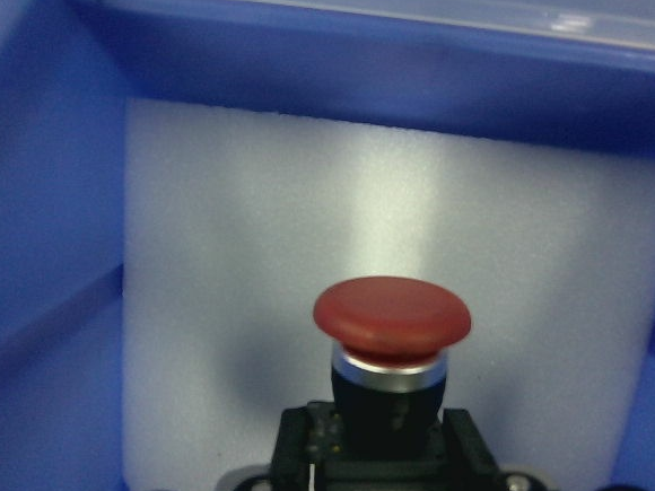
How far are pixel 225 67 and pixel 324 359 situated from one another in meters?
0.101

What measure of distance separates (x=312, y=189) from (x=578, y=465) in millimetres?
143

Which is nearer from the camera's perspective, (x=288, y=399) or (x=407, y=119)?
(x=407, y=119)

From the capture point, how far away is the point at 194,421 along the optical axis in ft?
0.631

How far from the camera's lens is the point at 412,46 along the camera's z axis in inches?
5.05

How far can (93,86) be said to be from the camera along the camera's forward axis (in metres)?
0.142

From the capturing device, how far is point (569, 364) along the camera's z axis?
18.5 cm

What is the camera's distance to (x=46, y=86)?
0.122 m

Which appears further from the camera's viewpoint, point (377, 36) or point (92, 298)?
point (92, 298)

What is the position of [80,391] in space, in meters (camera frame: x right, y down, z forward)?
(-0.076, 0.045, 0.162)

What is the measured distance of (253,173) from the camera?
17.3 centimetres

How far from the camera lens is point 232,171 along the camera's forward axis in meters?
0.172

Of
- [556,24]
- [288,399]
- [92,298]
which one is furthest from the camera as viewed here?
[288,399]

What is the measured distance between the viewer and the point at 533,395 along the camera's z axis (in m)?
0.188

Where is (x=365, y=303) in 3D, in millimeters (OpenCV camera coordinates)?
(10, 15, 136)

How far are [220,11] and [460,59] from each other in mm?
59

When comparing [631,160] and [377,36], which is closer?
[377,36]

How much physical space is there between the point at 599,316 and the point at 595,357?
0.050 ft

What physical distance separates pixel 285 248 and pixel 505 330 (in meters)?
0.082

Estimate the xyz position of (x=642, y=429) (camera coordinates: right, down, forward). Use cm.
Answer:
(10.8, 6.3, 17.7)

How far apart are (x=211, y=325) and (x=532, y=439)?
0.124 meters

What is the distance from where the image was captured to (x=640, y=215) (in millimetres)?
173

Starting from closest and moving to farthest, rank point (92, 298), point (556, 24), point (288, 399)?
point (556, 24), point (92, 298), point (288, 399)
